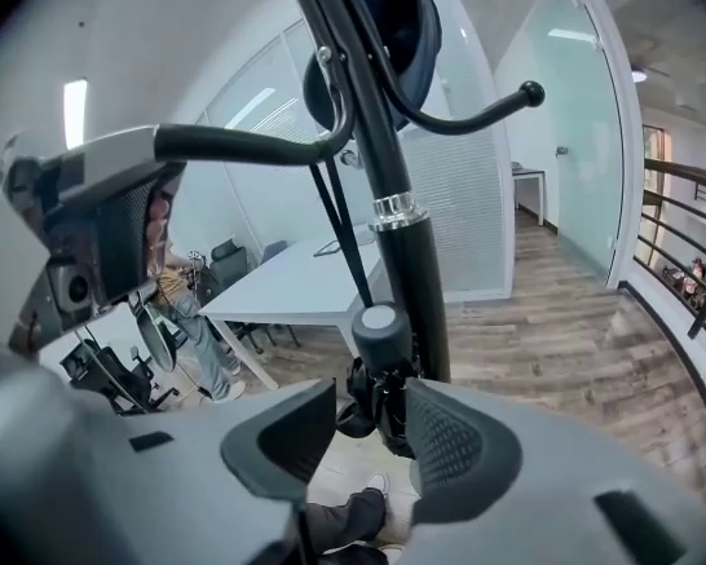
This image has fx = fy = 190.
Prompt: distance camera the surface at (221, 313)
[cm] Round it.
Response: 84cm

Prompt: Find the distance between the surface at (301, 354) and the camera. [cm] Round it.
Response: 152cm

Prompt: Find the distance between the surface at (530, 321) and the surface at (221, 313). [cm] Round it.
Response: 183cm

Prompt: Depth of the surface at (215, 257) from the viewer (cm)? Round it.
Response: 197cm

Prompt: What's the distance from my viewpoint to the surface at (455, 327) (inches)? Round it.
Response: 48in

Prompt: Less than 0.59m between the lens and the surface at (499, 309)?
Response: no

